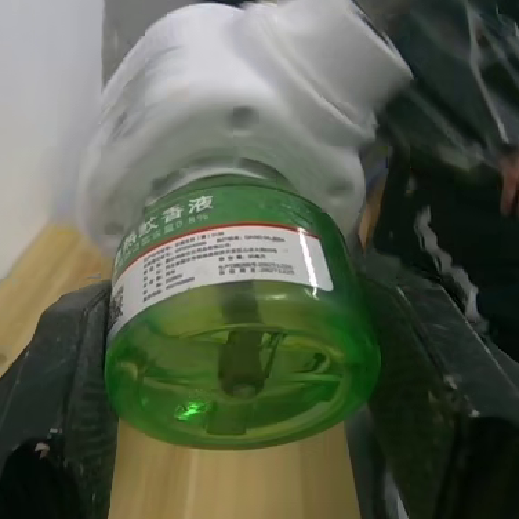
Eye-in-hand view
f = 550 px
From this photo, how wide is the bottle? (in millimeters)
37 millimeters

